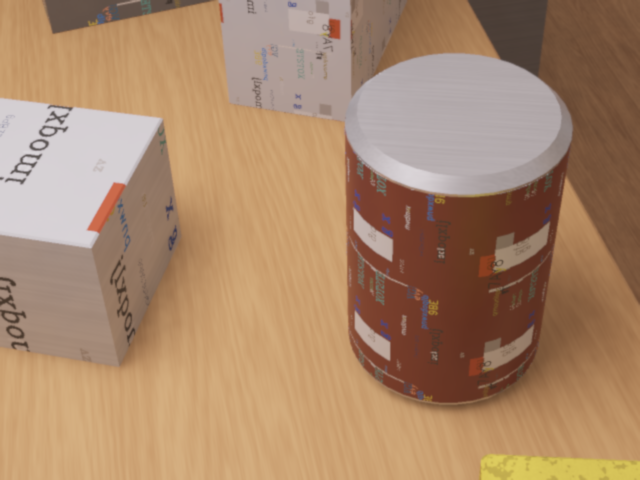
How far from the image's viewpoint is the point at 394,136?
1.149ft

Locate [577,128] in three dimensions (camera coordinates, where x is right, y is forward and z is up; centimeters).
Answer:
(47.4, 203.2, 20.5)

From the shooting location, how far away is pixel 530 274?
37.1cm

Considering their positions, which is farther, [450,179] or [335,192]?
[335,192]

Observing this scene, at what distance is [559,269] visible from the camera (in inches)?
18.09

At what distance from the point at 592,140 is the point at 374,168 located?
173.5 centimetres

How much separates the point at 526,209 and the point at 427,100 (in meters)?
0.05

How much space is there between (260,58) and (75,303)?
17.3 centimetres

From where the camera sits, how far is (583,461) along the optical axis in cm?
35.7

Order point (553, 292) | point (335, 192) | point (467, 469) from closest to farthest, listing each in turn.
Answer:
point (467, 469) < point (553, 292) < point (335, 192)

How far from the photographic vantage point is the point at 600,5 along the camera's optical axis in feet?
7.66

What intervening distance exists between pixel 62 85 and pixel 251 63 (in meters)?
0.11

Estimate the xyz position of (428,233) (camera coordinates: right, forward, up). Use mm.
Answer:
(34, 348, 2)

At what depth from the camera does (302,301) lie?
17.73 inches

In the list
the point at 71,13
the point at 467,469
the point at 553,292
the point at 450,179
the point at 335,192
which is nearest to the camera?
the point at 450,179

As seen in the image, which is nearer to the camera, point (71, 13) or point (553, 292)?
point (553, 292)

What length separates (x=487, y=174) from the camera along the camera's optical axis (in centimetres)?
33.5

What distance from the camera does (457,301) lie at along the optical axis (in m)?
0.37

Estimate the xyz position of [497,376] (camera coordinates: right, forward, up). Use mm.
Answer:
(64, 400, -49)

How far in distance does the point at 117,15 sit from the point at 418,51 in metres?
0.17

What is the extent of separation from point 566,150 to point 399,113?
0.179 ft

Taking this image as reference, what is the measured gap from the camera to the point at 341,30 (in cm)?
50.1
